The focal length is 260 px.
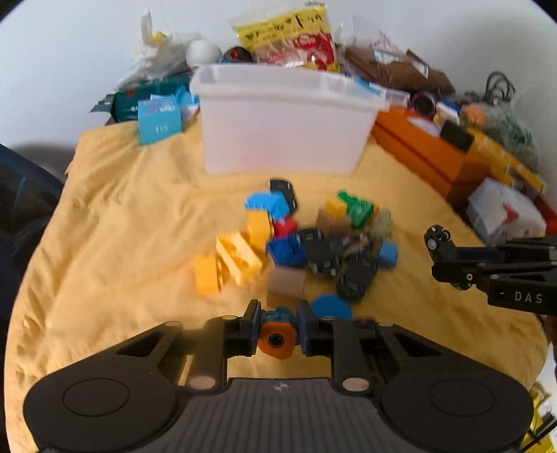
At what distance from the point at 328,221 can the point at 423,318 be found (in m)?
0.15

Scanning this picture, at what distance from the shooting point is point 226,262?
0.801 feet

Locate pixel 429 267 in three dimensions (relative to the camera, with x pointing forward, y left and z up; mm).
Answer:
(281, -189, -25)

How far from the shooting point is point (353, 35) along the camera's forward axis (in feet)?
1.81

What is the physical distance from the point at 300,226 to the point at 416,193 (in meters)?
0.23

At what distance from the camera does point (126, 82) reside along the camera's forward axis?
477mm

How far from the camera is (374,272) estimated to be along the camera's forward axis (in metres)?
0.26

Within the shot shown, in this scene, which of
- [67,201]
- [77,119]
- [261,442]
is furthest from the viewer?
[77,119]

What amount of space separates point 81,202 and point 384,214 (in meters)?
0.41

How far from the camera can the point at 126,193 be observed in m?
0.31

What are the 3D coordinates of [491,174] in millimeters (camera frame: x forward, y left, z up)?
(377, -439, 147)

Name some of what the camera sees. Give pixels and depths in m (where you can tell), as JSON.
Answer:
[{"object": "black car", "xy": [439, 242], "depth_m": 0.199}, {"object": "yellow cloth", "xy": [122, 244], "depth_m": 0.252}, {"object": "blue disc", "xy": [331, 307], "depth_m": 0.227}, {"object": "white bin", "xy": [285, 129], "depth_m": 0.326}, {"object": "teal toy", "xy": [277, 337]}]

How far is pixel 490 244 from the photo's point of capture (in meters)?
0.32

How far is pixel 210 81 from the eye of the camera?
370 mm

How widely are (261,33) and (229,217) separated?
23.83 inches

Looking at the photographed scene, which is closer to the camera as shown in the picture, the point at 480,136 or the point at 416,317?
the point at 416,317

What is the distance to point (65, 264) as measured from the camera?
0.22 metres

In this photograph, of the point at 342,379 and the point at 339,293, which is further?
the point at 339,293
